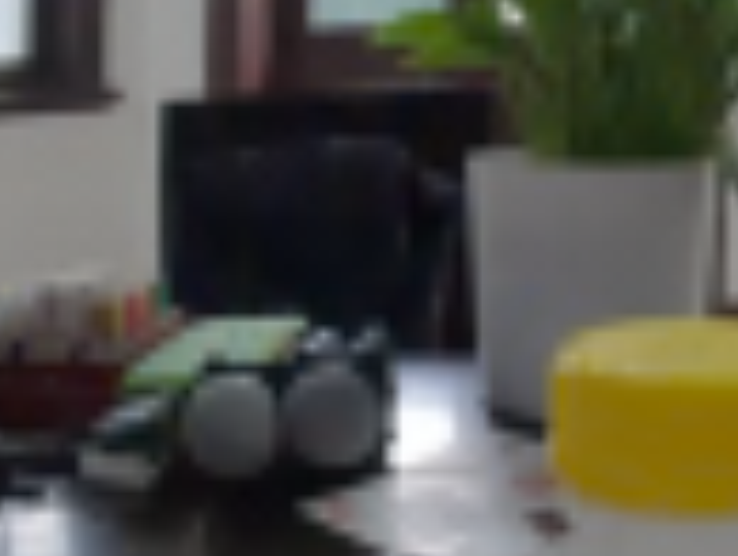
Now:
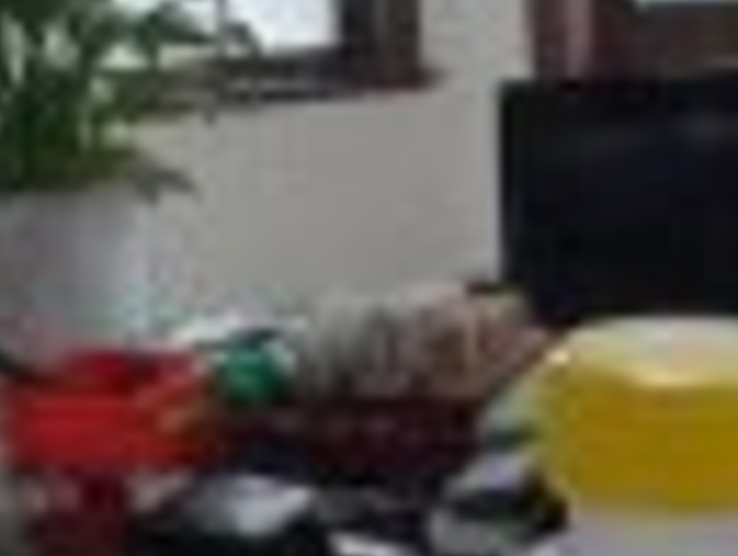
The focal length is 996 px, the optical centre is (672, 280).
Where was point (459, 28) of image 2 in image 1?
[141, 46]
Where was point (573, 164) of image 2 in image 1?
[224, 177]
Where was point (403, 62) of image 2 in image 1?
[86, 78]
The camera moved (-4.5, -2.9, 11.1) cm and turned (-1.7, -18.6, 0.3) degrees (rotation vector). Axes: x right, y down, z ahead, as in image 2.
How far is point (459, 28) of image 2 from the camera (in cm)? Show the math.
In image 1: (141, 46)
Lens distortion: too large to triangulate
Depth ≈ 340.8 cm
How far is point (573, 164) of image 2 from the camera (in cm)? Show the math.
In image 1: (224, 177)
Lens distortion: too large to triangulate
Depth ≈ 102.4 cm
